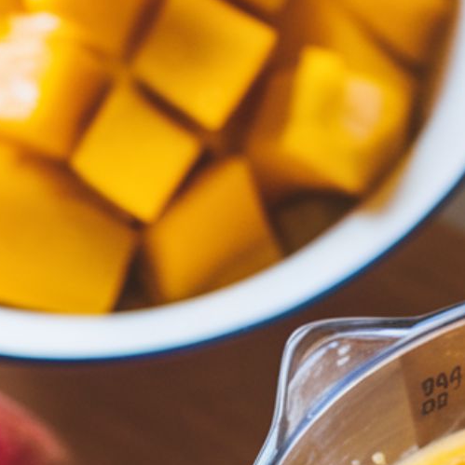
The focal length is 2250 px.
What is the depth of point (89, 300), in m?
0.421
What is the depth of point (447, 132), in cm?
42.8
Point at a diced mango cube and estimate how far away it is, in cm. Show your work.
Position in the image: (326, 127)
Opposite edges: (248, 145), (410, 108)
Size in pixels = sqrt((410 - 248)^2 + (145 - 108)^2) = 166 px
Actual size: about 3.2 cm
Depth = focal length * actual size / size in pixels = 2250 * 3.2 / 166 = 43.4 cm
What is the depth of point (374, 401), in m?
0.354
